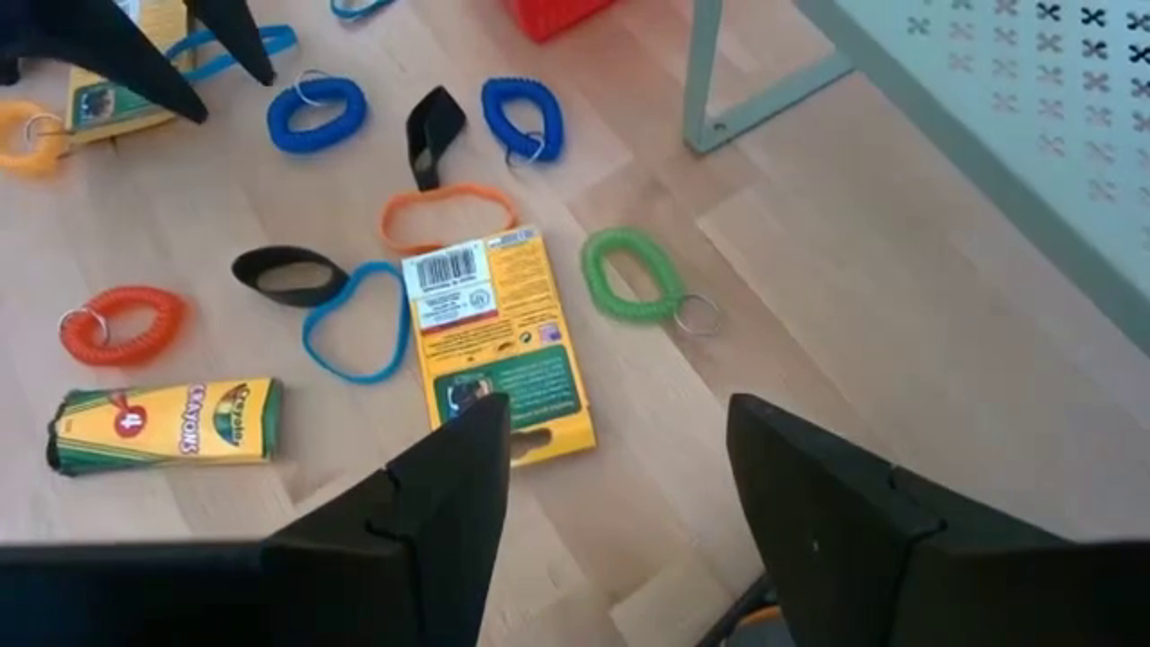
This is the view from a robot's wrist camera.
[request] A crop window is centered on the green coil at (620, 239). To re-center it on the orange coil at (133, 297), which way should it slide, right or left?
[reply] left
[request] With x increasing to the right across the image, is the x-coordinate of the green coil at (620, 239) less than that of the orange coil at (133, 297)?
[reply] no
